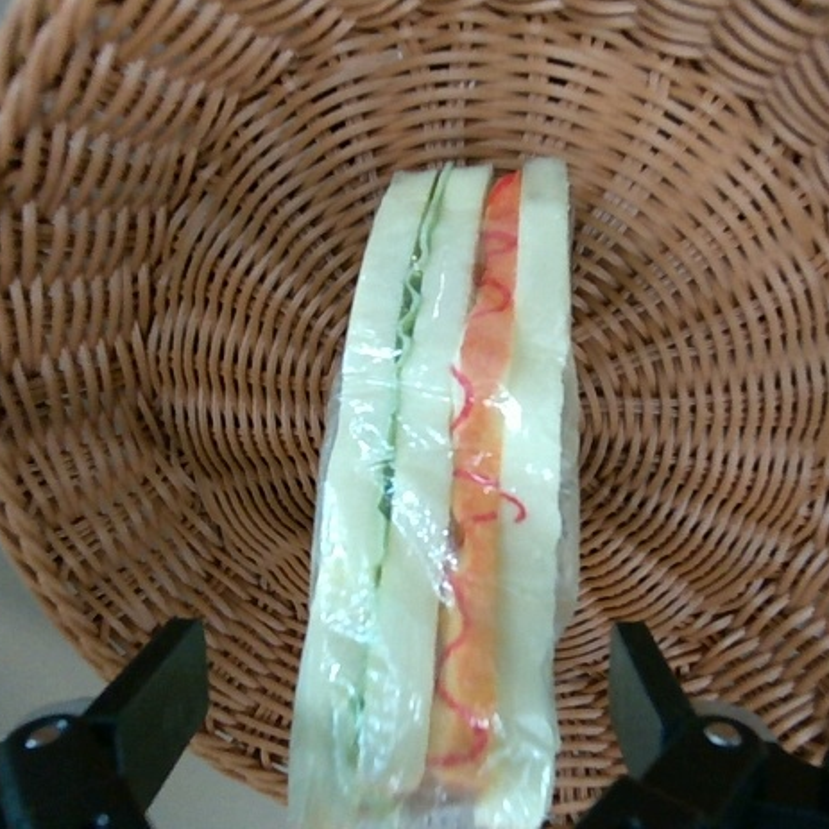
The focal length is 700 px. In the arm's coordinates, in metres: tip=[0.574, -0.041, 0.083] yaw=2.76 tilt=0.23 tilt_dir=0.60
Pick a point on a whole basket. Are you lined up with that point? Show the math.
Whole basket: at (795, 147)
Spot straight below the gripper: (413, 631)
Offset right in the image ≈ 0.091 m
Offset up in the image ≈ 0.106 m
Image right, in the arm's axes = (cos(yaw), sin(yaw)) = (cos(2.76), sin(2.76)) = (-0.928, 0.372)
Image up, in the arm's axes = (-sin(yaw), cos(yaw)) = (-0.372, -0.928)
Move = offset right · image right + offset up · image up = 0.091 · (-0.928, 0.372) + 0.106 · (-0.372, -0.928) = (-0.124, -0.065) m
Target = tip + move = (0.574, -0.041) + (-0.124, -0.065) = (0.450, -0.106) m
Distance to move = √((-0.124)² + (-0.065)²) = 0.140 m
Lined up (within 0.02 m)? 0.140 ≥ 0.02, so no
